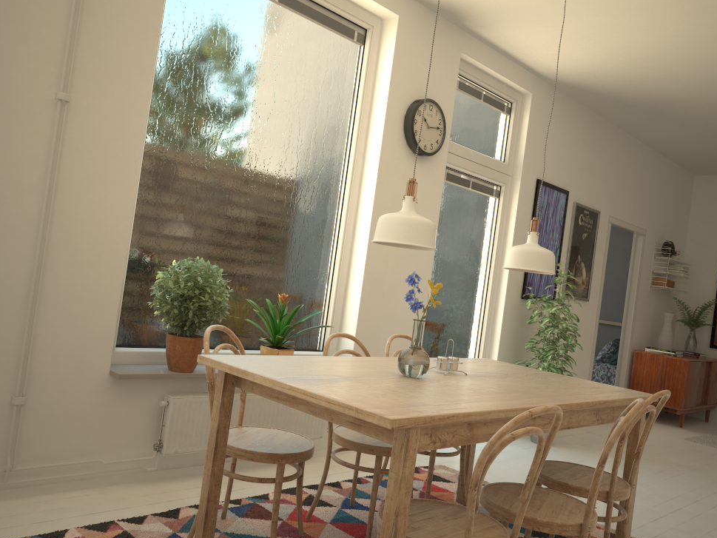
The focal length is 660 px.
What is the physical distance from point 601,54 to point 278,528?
12.6ft

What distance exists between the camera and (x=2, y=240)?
2.58 metres

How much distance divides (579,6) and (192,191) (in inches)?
101

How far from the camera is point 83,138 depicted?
2773 millimetres

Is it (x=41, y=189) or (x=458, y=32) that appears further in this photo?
(x=458, y=32)

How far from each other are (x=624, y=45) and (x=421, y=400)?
3549 mm

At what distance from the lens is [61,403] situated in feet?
9.21

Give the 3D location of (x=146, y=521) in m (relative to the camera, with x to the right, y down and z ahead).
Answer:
(-0.85, 1.01, 2.63)

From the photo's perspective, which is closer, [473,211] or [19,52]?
[19,52]

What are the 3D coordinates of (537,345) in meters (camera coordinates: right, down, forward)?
(1.55, 0.66, 5.68)

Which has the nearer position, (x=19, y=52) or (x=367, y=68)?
(x=19, y=52)

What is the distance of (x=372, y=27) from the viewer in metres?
4.14

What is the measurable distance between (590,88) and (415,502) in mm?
4371

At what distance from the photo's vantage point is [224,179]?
3494 mm

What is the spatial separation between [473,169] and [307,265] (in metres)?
1.68

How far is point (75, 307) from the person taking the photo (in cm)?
281

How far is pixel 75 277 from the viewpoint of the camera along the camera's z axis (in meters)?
2.80

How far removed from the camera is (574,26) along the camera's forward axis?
4.26 meters

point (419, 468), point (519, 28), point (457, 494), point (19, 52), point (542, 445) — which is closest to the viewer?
point (542, 445)

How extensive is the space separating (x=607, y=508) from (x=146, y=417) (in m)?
2.05

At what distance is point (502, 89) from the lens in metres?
5.12

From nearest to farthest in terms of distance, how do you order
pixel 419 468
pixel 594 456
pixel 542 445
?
pixel 542 445, pixel 419 468, pixel 594 456

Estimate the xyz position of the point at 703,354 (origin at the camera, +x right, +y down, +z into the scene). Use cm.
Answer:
(383, 95, 733)
